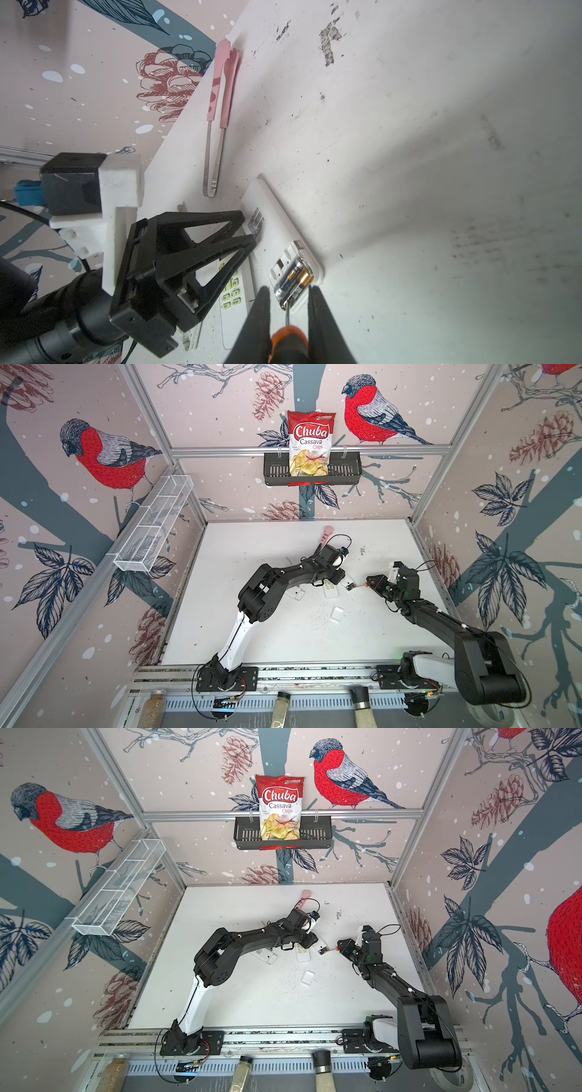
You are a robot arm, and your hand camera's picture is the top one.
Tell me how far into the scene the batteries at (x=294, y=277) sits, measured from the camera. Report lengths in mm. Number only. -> 174
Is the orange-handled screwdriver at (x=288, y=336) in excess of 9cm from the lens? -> No.
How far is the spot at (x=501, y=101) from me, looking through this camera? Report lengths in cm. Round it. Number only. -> 11
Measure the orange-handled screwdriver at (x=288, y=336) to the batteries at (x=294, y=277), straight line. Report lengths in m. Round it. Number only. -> 0.11
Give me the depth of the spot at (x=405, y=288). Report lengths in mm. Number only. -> 128
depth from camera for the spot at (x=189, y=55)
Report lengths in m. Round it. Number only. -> 0.46
